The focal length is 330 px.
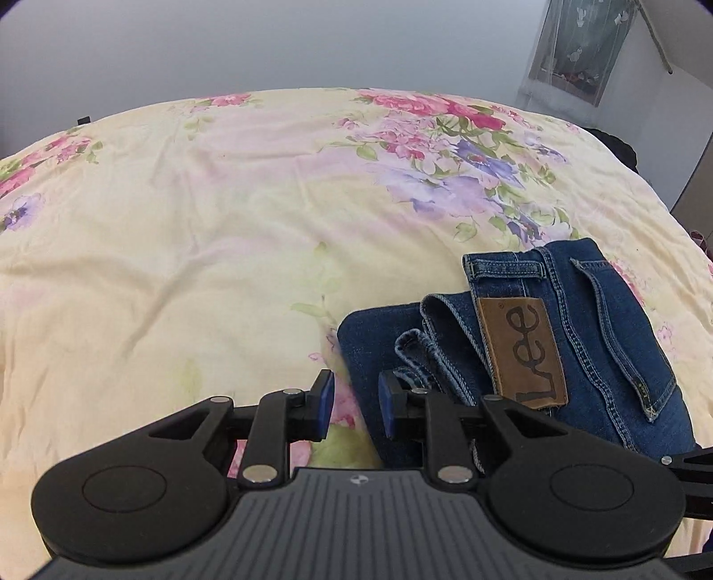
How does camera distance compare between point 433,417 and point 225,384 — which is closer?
point 433,417

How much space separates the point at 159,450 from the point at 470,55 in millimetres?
1998

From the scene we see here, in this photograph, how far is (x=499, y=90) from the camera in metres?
1.591

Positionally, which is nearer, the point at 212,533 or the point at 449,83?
the point at 212,533

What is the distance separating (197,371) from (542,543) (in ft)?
0.683

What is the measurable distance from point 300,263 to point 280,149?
185 mm

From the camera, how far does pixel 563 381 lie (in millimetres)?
168

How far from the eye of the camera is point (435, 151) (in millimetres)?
407

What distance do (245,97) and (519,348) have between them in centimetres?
57.7

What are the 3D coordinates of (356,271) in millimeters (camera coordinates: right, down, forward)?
(-2, -21, 268)

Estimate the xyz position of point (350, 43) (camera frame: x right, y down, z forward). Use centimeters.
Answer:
(-3.9, -118.3, 122.6)

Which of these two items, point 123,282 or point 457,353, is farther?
point 123,282

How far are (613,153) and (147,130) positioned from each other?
2.443 metres

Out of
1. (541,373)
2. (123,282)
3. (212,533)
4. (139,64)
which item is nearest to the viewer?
(212,533)

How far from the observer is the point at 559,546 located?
0.035 meters

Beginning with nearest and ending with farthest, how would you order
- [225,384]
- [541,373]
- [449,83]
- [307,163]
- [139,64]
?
[541,373] → [225,384] → [307,163] → [139,64] → [449,83]

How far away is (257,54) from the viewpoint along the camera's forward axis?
1.159 meters

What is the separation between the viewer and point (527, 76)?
1.548 m

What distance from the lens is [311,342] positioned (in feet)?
0.733

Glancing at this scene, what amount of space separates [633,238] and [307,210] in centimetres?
48.3

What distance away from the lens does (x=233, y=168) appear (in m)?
0.330

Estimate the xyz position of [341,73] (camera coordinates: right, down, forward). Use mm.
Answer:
(-80, -1069, 1335)

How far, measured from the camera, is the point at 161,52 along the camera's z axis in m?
0.991
